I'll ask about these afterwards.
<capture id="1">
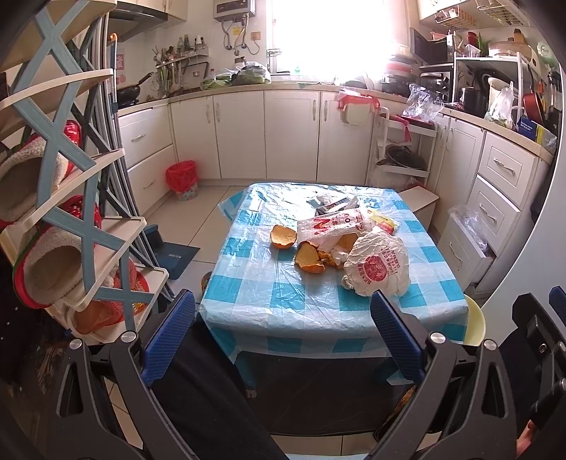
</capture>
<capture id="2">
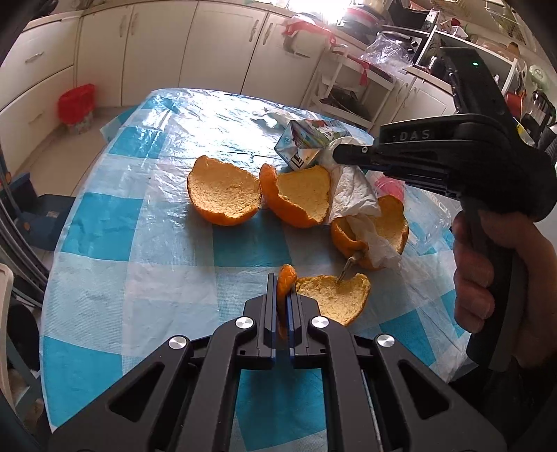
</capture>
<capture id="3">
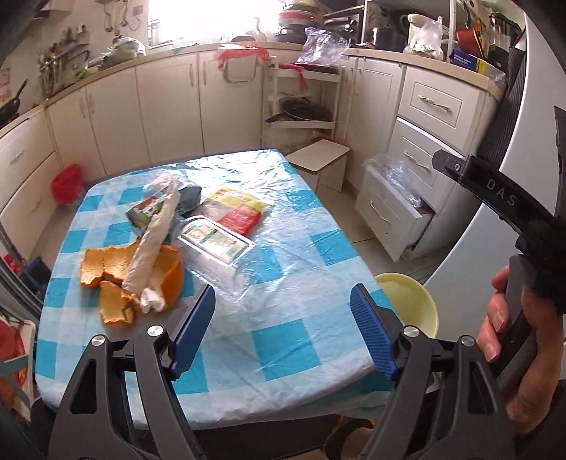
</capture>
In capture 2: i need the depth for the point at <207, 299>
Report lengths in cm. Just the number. 11.2
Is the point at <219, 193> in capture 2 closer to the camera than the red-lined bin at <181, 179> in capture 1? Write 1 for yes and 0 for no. 1
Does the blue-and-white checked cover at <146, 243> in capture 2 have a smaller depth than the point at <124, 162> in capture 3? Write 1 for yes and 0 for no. 1
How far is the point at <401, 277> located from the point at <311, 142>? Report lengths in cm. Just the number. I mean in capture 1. 124.7
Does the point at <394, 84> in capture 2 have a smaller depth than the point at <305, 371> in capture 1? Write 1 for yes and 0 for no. 0
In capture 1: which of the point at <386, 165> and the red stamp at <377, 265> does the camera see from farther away point at <386, 165>
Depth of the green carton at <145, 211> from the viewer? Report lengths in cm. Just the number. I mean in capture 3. 25.3
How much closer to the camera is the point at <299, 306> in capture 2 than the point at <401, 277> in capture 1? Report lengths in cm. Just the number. 24.0
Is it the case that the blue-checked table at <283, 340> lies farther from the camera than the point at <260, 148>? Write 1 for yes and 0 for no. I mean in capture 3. 0
